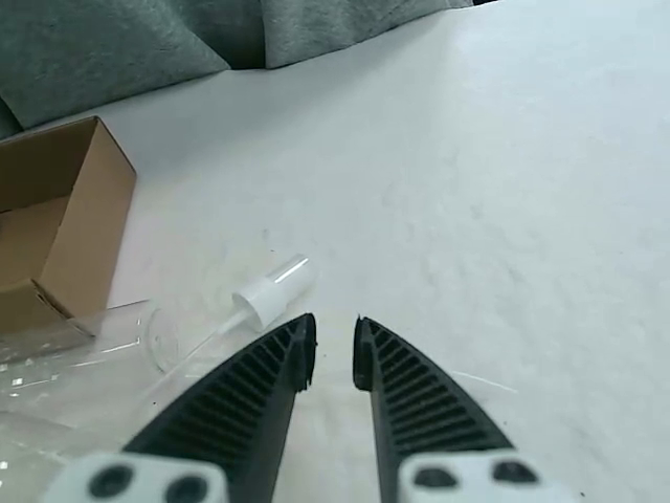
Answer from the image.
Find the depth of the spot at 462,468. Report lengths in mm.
around 74 mm

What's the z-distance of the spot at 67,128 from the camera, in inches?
around 12.6 in

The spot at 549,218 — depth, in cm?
around 25.4 cm

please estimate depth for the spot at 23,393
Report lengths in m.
around 0.242 m

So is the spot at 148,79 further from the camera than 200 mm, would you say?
yes

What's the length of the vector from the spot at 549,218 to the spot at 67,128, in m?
around 0.312 m

